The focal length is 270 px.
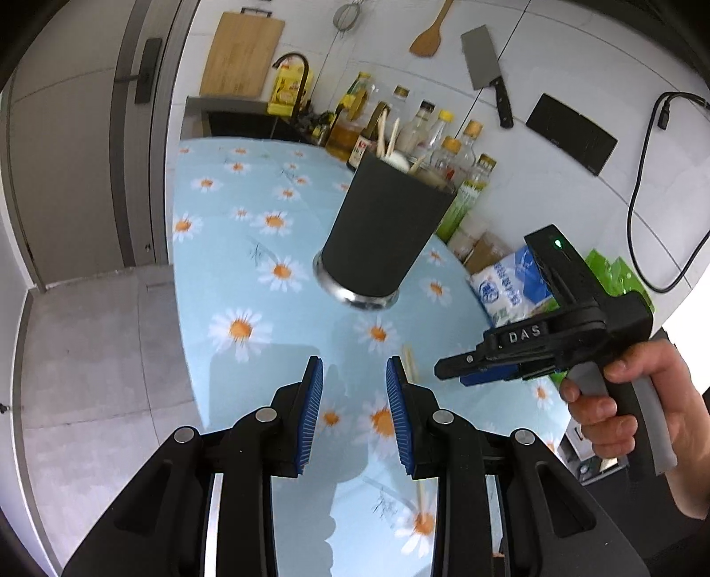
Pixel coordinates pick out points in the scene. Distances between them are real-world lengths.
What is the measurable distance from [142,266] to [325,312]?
4.737 feet

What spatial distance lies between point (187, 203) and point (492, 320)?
515 mm

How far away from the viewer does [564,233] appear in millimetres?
378

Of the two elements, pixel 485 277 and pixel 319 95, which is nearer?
pixel 485 277

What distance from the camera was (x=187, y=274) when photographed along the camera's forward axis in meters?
0.259

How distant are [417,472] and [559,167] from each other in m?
0.536

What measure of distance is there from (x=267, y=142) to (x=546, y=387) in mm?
828

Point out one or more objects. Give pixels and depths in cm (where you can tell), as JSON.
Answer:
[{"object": "black utensil holder", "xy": [382, 231], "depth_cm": 26.3}, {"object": "grey floor", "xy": [89, 355]}, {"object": "chopsticks", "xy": [411, 362], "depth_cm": 29.6}, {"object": "daisy tablecloth", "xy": [222, 249], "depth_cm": 30.5}]

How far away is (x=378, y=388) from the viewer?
25.7 cm

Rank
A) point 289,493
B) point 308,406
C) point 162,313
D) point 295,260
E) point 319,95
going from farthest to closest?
point 162,313 → point 319,95 → point 295,260 → point 289,493 → point 308,406

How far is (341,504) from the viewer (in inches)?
6.58

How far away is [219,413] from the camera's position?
0.600 feet

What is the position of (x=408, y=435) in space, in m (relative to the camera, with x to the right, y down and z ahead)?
(0.016, 0.044, 0.078)

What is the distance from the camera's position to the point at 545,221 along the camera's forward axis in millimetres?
404

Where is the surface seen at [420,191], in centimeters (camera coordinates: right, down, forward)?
(5.8, -9.4, 23.0)

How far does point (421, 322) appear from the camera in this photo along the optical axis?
348mm

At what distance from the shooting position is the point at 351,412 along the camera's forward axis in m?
0.229

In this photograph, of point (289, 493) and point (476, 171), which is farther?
point (476, 171)
